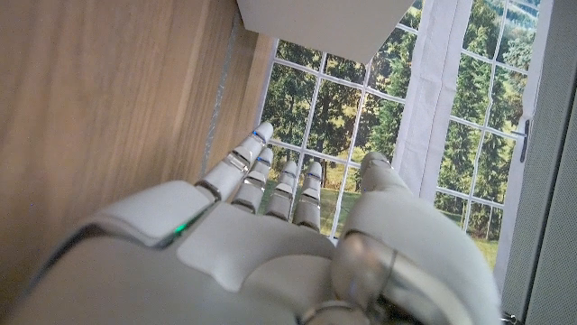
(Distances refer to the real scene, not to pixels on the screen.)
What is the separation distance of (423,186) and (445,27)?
1.447 ft

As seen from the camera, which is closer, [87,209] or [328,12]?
[87,209]

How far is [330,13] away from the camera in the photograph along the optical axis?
24.2 centimetres

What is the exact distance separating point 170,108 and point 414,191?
61.4 centimetres

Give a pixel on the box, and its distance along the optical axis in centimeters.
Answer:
(334, 23), 25.6 centimeters

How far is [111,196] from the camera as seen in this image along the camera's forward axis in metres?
0.140

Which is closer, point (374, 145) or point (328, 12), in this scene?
point (328, 12)

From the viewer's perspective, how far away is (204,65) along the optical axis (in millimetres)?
222

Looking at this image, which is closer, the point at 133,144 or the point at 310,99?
the point at 133,144

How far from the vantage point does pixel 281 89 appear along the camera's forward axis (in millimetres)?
542

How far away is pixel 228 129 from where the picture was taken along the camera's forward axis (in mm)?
343

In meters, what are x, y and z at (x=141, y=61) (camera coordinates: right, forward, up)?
(-0.104, 0.139, 0.069)

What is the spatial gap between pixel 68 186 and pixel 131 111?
56 mm

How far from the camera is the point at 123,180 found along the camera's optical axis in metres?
0.146

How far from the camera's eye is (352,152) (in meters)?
0.556

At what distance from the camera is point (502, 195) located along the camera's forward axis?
0.601 metres

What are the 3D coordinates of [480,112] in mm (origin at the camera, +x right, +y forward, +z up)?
(562, 599, 158)

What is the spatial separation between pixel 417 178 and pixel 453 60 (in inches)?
13.59
